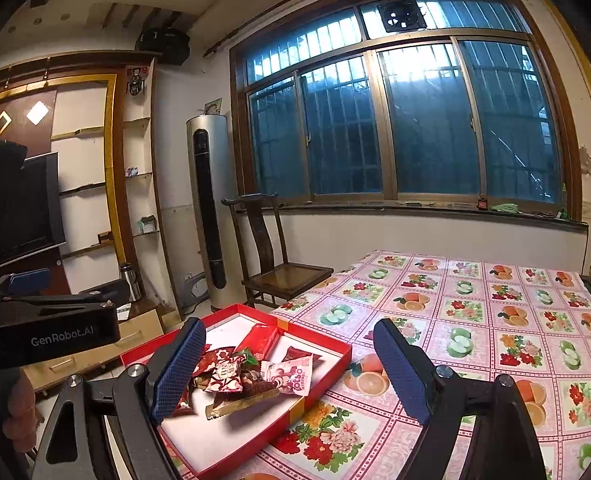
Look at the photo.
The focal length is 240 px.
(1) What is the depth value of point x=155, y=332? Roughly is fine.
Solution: ~140 cm
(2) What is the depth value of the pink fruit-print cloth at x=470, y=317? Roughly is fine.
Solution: ~36 cm
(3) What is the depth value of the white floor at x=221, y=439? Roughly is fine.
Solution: ~18 cm
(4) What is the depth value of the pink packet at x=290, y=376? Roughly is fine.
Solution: ~24 cm
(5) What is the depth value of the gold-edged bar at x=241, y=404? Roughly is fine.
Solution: ~20 cm
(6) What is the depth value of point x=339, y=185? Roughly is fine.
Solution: ~172 cm
